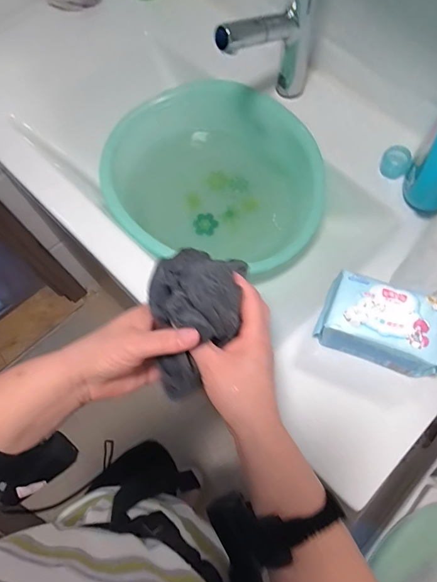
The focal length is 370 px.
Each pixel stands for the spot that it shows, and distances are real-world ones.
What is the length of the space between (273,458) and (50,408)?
0.623 ft

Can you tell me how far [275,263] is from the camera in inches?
22.68

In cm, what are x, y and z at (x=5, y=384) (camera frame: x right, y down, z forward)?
(-17.0, 7.7, 30.3)

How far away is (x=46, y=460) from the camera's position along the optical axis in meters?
0.331

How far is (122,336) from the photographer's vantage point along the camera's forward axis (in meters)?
0.310

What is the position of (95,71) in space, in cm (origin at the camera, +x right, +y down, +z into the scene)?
(-24.4, -43.5, 81.7)

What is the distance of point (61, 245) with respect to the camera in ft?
4.070

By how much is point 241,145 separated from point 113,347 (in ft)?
1.744

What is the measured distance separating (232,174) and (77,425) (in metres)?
0.848

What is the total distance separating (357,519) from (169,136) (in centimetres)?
120.9

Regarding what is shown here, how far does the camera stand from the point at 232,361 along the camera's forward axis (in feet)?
1.003

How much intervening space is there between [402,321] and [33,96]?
804mm

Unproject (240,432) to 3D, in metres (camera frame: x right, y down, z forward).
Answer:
(0.018, 0.114, 0.287)

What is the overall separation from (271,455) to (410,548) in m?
0.772

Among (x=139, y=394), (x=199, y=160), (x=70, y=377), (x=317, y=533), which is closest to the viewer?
(x=317, y=533)

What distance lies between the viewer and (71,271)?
1312 mm

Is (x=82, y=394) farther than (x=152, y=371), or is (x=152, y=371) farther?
(x=152, y=371)

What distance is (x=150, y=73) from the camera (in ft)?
2.784

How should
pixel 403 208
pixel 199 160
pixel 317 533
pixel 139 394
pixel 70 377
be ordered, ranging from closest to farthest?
pixel 317 533, pixel 70 377, pixel 403 208, pixel 199 160, pixel 139 394

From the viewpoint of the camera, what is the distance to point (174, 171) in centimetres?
72.9

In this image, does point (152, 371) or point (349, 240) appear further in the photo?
point (349, 240)

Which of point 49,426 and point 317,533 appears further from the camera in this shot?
point 49,426

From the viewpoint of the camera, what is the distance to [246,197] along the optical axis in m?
0.709
